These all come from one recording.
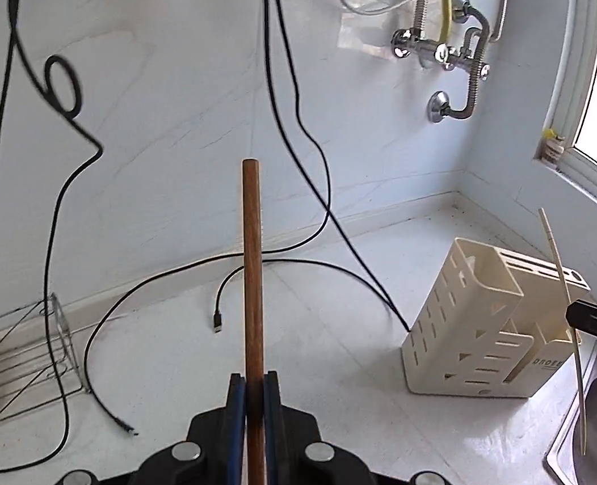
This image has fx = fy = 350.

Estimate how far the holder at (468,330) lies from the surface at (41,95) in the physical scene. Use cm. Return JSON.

{"value_cm": 45.1}

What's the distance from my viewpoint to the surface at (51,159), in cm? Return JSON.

{"value_cm": 26.8}

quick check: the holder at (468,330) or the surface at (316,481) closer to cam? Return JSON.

{"value": "surface at (316,481)"}

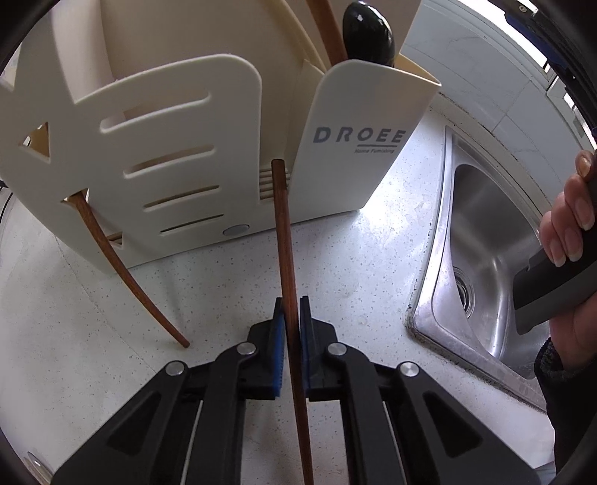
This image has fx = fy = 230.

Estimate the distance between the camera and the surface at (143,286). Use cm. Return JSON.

{"value_cm": 12.7}

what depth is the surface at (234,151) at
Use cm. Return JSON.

{"value_cm": 8.2}

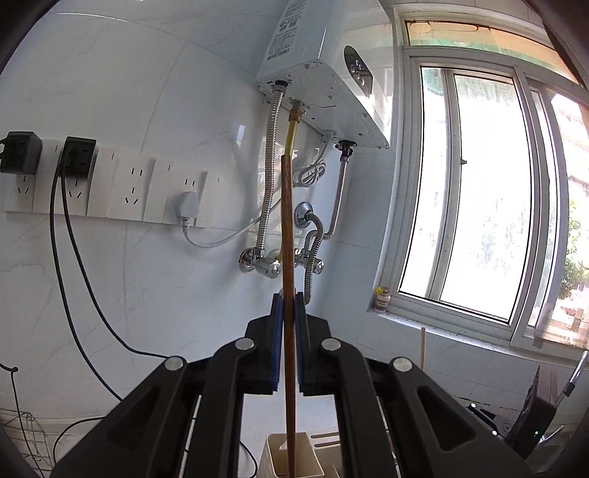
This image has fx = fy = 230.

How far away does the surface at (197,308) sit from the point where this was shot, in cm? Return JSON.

{"value_cm": 37.2}

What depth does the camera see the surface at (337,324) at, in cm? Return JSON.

{"value_cm": 71.1}

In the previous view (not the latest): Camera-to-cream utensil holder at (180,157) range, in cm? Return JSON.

{"value_cm": 7.5}

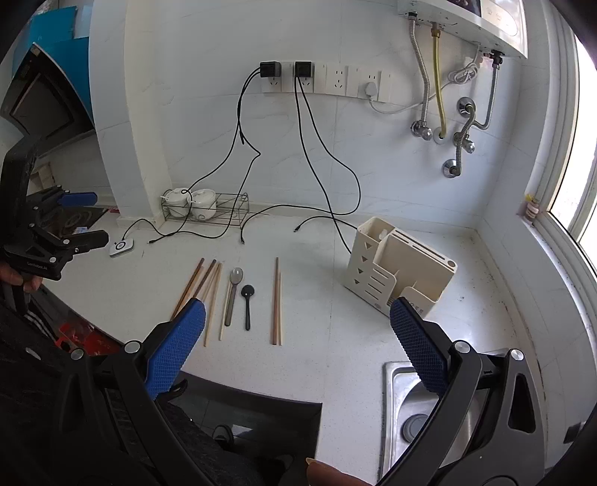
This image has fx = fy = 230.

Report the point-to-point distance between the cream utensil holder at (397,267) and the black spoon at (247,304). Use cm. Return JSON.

{"value_cm": 33.6}

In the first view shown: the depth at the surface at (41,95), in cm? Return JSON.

{"value_cm": 23.0}

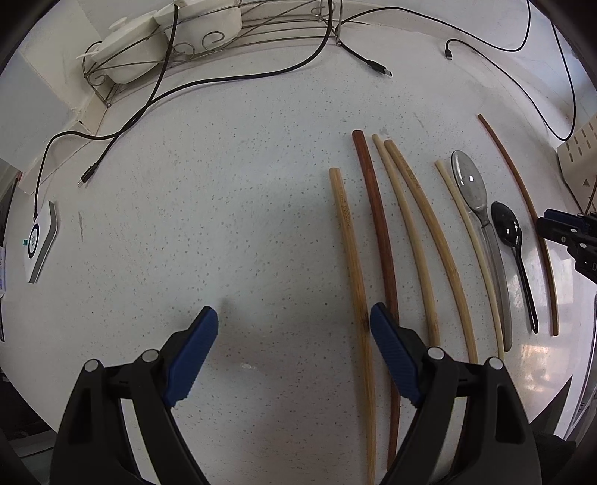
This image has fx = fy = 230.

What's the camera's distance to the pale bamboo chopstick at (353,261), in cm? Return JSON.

{"value_cm": 13.1}

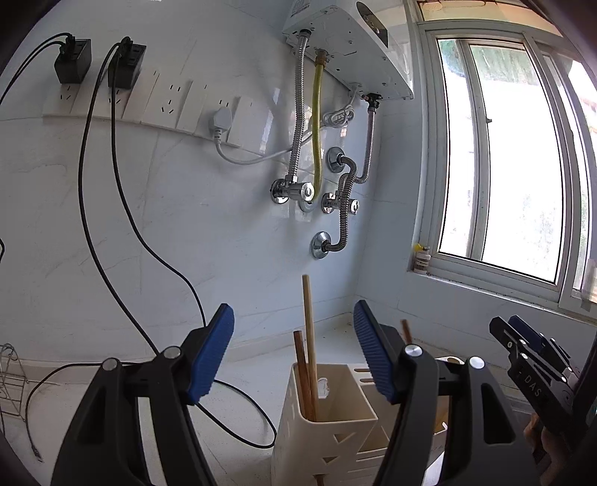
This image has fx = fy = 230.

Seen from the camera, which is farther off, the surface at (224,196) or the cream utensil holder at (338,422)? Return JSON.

{"value": "surface at (224,196)"}

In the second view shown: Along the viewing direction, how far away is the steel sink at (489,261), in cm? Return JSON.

{"value_cm": 37.1}

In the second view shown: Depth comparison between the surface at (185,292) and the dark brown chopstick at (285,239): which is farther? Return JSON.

{"value": "surface at (185,292)"}

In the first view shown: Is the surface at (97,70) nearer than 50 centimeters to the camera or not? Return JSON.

{"value": true}

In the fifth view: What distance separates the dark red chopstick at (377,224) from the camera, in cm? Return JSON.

{"value_cm": 13.3}

